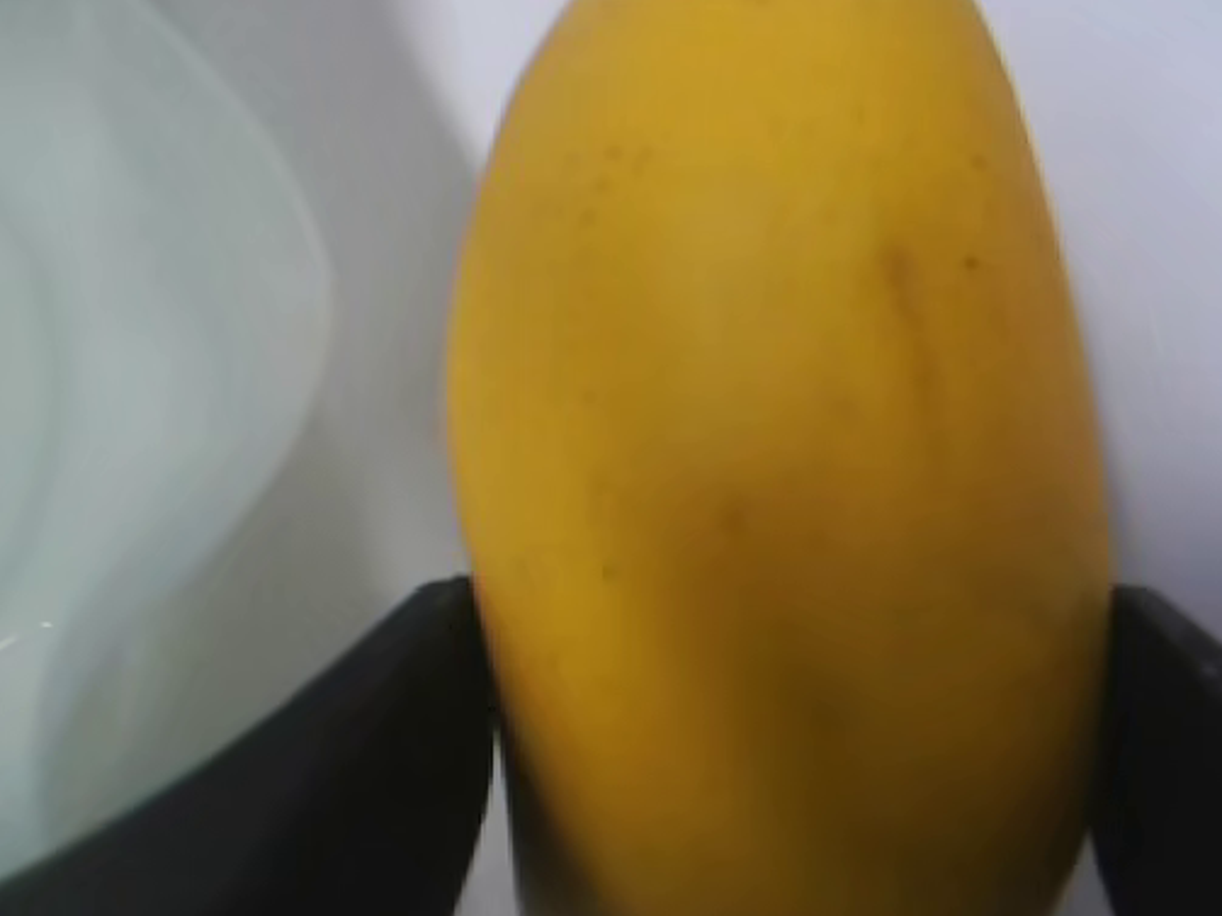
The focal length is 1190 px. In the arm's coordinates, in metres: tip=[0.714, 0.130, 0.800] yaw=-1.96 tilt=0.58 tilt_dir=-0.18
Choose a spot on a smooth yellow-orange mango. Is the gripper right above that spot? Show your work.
Smooth yellow-orange mango: at (778, 448)
Spot straight below the gripper: (780, 668)
Gap right in the picture ≈ 0.004 m
Gap up in the picture ≈ 0.018 m
Picture right, in the arm's axes = (cos(yaw), sin(yaw)) = (cos(-1.96), sin(-1.96)) = (-0.379, -0.925)
Picture up, in the arm's axes = (-sin(yaw), cos(yaw)) = (0.925, -0.379)
Move = gap right × picture right + gap up × picture up = 0.004 × (-0.379, -0.925) + 0.018 × (0.925, -0.379) = (0.015, -0.011) m
Target = tip + move = (0.714, 0.130) + (0.015, -0.011) = (0.729, 0.119) m
Length of the move = √(0.015² + (-0.011)²) = 0.019 m
Lined up (within 0.02 m)? 0.019 < 0.02, so yes
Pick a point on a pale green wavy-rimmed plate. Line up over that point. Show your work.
Pale green wavy-rimmed plate: at (127, 348)
Spot straight below the gripper: (780, 668)
Gap right in the picture ≈ -0.095 m
Gap up in the picture ≈ 0.041 m
Picture right, in the arm's axes = (cos(yaw), sin(yaw)) = (cos(-1.96), sin(-1.96)) = (-0.379, -0.925)
Picture up, in the arm's axes = (-sin(yaw), cos(yaw)) = (0.925, -0.379)
Move = gap right × picture right + gap up × picture up = -0.095 × (-0.379, -0.925) + 0.041 × (0.925, -0.379) = (0.074, 0.072) m
Target = tip + move = (0.714, 0.130) + (0.074, 0.072) = (0.788, 0.202) m
Length of the move = √(0.074² + 0.072²) = 0.103 m
Lined up before the move (within 0.02 m)? 0.103 ≥ 0.02, so no
